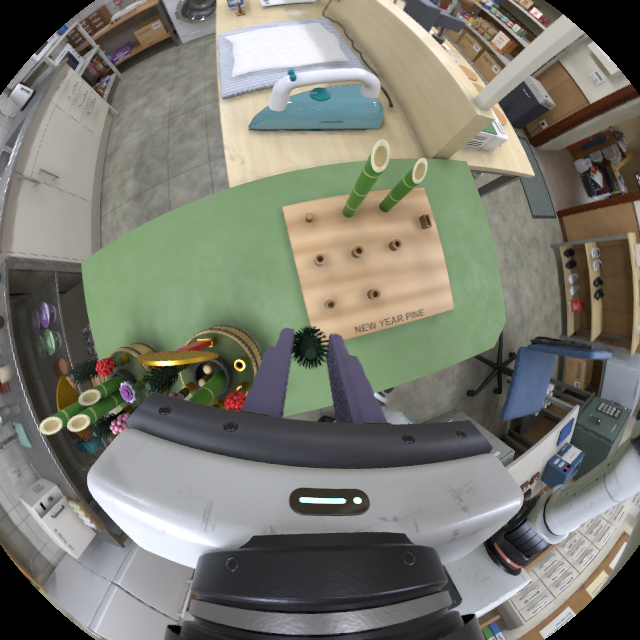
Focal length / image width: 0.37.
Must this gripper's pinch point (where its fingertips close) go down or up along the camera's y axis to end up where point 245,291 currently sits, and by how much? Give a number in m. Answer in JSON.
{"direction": "up", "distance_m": 0.070}

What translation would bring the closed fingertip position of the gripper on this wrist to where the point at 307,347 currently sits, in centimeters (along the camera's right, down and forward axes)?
(-0.2, 0.1, -2.1)

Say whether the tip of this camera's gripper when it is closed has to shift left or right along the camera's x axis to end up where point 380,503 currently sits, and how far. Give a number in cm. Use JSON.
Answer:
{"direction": "right", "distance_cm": 2.3}

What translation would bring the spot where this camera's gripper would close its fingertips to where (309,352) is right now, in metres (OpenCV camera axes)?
(0.000, 0.004, -0.024)

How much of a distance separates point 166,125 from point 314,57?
60.76 inches

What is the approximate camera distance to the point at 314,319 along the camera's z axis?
0.393 m

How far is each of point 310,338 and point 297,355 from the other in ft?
0.062

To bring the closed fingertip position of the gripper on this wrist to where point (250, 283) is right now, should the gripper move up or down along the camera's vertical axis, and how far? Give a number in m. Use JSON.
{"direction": "up", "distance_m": 0.083}

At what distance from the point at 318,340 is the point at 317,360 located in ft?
0.080

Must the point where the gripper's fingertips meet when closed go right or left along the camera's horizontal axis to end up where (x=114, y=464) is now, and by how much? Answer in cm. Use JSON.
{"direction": "left", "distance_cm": 4.4}

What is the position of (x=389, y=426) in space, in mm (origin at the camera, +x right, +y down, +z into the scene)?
(25, 38, 76)

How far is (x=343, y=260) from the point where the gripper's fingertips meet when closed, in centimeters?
22.2

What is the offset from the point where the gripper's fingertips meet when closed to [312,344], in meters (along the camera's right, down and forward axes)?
(0.002, -0.001, -0.016)

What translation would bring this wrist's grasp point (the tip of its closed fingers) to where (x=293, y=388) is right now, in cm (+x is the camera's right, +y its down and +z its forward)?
(-3.9, 10.2, 20.4)

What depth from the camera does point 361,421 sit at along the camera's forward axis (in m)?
0.093

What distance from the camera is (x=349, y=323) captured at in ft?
1.306

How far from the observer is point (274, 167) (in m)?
0.395

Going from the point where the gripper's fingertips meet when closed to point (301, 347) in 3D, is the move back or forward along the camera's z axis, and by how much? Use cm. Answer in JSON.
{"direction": "back", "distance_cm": 2.6}

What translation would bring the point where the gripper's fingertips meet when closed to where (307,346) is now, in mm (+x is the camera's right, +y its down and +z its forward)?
(-2, 0, -19)

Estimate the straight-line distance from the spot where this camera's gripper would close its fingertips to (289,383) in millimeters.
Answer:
227
